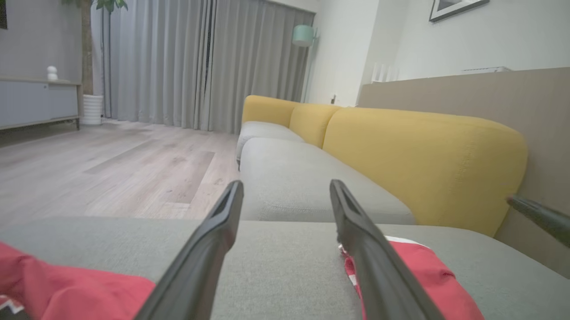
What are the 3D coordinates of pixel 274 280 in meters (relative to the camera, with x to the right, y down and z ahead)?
(-0.014, 0.142, 0.278)

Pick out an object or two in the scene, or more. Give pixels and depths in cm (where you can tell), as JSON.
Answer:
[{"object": "yellow backrest", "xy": [422, 151], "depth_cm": 78.3}, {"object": "garment", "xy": [418, 273]}]

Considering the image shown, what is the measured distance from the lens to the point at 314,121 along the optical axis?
1892mm

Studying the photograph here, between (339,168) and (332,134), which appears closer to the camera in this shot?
(339,168)

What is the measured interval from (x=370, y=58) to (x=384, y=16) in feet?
1.097

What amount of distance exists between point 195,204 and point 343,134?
99.0 centimetres

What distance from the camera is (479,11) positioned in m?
1.160

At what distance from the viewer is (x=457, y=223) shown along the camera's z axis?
696 millimetres

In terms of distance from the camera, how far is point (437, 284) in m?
0.260

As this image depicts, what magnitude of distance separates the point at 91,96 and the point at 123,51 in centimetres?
97.8

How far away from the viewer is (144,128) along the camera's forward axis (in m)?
2.861

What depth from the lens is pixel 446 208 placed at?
69.1cm

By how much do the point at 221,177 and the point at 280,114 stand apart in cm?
144.2

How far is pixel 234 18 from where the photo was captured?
314.5 cm

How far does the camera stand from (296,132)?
241.1 cm

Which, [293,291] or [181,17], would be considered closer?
[293,291]

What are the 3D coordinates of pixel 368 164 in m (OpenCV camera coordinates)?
(0.420, -0.029, 1.089)

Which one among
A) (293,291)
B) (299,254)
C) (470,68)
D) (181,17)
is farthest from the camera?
(181,17)
